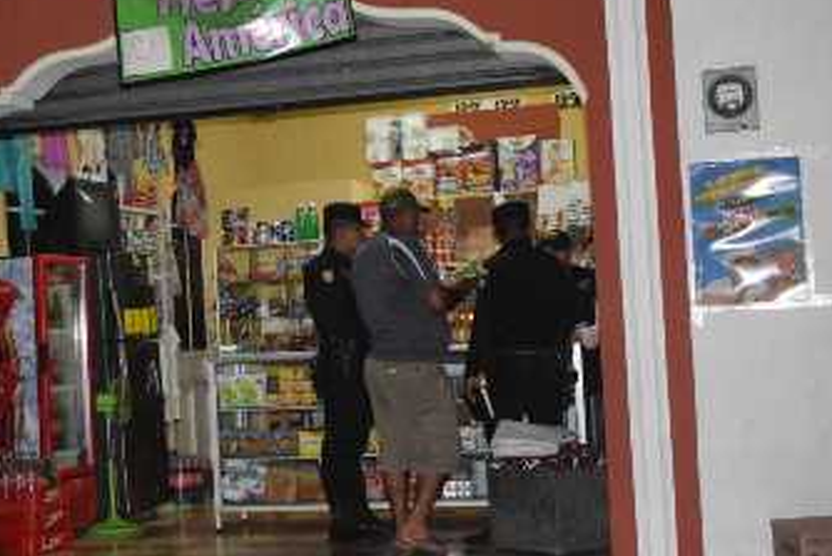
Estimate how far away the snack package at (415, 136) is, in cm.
1220.3
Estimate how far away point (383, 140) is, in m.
12.30
